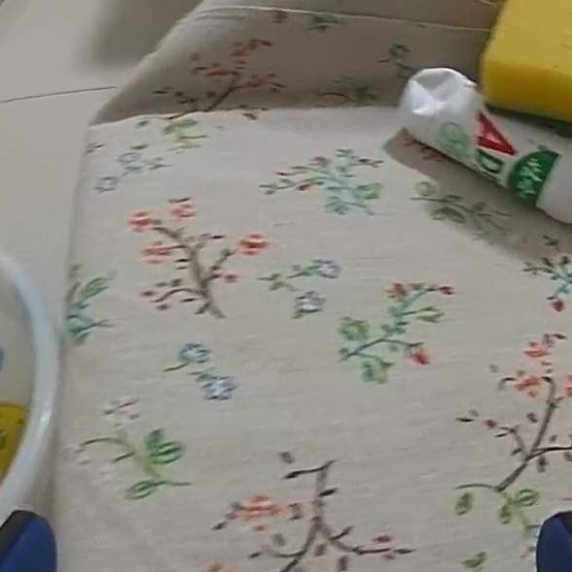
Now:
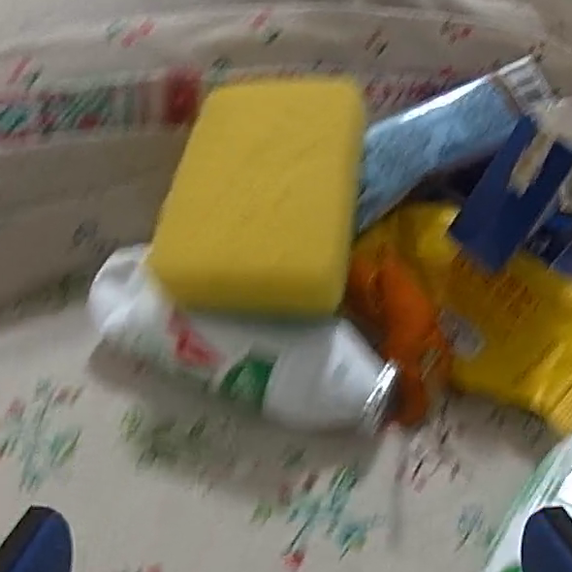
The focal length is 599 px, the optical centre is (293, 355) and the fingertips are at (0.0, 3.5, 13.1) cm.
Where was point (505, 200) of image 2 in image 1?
out of view
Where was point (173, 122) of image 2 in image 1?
out of view
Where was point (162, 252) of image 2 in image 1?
[499, 53]
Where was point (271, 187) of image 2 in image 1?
out of view
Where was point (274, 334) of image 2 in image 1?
[557, 142]
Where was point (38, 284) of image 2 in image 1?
[340, 86]
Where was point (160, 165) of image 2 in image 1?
[466, 21]
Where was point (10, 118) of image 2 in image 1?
out of view
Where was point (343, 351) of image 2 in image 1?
out of view
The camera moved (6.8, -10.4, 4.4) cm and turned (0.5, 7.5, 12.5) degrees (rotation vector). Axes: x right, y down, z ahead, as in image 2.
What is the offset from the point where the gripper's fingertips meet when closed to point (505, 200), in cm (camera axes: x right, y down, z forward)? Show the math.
Same point in image 1: out of view, so can't triangulate
Depth ≈ 18.5 cm
Right of the camera ≈ 7.0 cm
Down from the camera ≈ -5.1 cm
Offset = (right, down, depth) − fingertips = (7.0, -5.1, 18.5) − (0.0, 3.5, 13.1) = (7.0, -8.6, 5.4) cm
Would closing now pinch that exact spot? no
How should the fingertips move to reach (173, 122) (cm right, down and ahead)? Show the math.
Same point in image 1: out of view, so can't triangulate
Depth ≈ 22.2 cm
Right of the camera ≈ -4.8 cm
Down from the camera ≈ -9.3 cm
Offset = (right, down, depth) − fingertips = (-4.8, -9.3, 22.2) − (0.0, 3.5, 13.1) = (-4.8, -12.8, 9.1) cm
Would closing now pinch that exact spot? no
